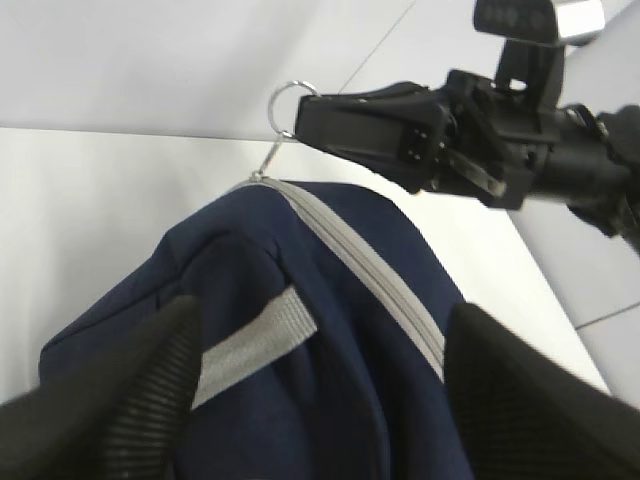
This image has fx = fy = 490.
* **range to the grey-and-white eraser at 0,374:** no grey-and-white eraser in this image
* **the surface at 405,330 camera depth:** 0.176 meters
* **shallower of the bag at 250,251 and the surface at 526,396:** the surface at 526,396
